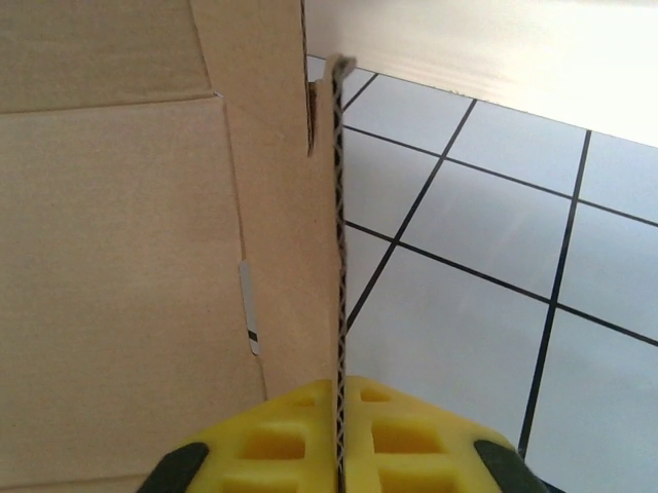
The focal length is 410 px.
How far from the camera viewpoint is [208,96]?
12.6 cm

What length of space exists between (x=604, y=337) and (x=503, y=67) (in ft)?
0.788

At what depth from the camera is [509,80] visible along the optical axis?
352 millimetres

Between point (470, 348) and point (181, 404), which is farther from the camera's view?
point (470, 348)

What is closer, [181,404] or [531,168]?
[181,404]

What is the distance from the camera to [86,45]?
0.117 meters

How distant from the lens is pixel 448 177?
1.006 ft

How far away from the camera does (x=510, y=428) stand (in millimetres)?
192

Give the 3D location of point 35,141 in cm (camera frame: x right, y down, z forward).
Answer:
(-9.4, -3.5, 12.9)

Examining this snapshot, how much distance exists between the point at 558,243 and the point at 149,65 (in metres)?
0.256

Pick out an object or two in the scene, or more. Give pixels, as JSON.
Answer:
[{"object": "small pale slit", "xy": [248, 298]}]

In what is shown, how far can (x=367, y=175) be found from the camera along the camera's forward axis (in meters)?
0.306

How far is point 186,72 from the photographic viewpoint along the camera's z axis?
4.79 inches

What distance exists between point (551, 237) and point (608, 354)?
8.3 cm

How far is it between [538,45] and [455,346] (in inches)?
10.26

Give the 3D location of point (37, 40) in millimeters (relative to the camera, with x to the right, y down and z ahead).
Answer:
(-84, -60, 116)

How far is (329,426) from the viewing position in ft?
0.221

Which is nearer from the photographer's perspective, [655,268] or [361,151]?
[655,268]
